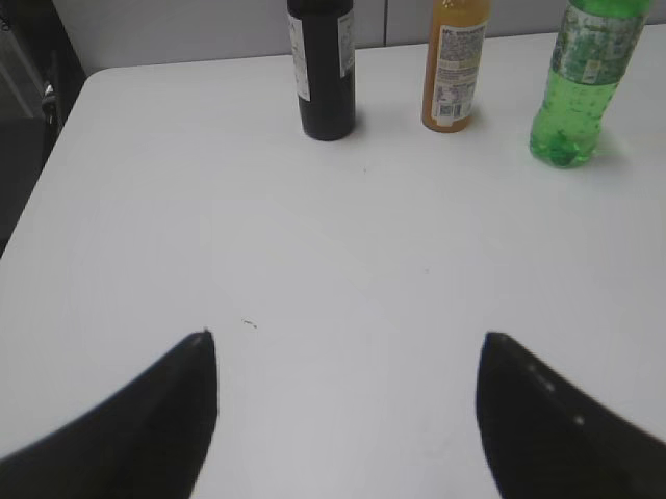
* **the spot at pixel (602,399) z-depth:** 0.33 m
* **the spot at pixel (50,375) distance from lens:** 0.36 m
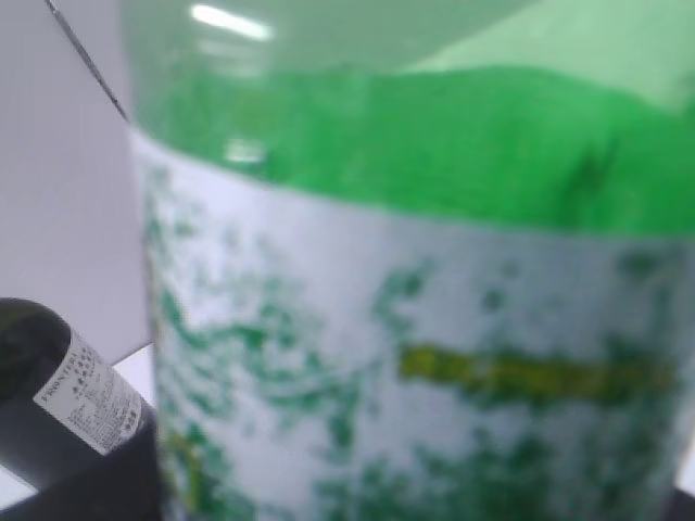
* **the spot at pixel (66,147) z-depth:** 0.35 m
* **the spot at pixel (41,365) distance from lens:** 0.22 m
